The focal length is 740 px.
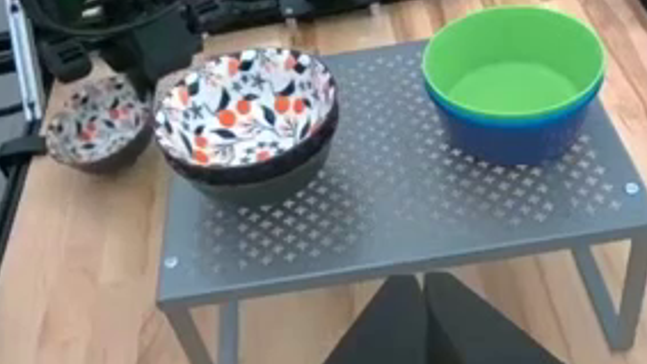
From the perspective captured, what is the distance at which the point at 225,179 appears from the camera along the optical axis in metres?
0.452

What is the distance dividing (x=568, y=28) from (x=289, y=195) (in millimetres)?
223

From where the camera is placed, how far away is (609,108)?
74.4cm

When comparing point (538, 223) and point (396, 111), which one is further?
point (396, 111)

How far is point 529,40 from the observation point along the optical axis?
51.8 cm

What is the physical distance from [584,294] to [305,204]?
255 mm

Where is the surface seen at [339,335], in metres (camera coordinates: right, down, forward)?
(0.014, 0.125, 0.608)

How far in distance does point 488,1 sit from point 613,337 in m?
0.494

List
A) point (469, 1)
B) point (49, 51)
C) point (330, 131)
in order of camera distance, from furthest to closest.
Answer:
1. point (469, 1)
2. point (49, 51)
3. point (330, 131)

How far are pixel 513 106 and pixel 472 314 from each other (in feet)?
1.384

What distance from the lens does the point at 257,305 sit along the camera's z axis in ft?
2.112

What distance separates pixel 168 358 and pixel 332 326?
139mm

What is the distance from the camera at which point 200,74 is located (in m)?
0.500

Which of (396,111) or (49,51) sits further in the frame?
(49,51)

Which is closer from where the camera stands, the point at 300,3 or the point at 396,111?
the point at 396,111

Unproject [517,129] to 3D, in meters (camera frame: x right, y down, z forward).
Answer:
(0.121, -0.033, 0.458)

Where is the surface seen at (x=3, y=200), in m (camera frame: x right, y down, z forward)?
(-0.335, 0.019, 0.790)

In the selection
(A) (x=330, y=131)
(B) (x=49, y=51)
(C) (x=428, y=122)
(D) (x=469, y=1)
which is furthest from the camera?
(D) (x=469, y=1)

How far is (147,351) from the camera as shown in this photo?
0.625 meters

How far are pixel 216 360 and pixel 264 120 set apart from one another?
0.215 meters

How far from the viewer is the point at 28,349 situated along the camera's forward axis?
2.126 feet

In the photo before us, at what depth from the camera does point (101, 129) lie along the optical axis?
2.596 ft

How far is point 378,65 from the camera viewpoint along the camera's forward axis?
59.9cm
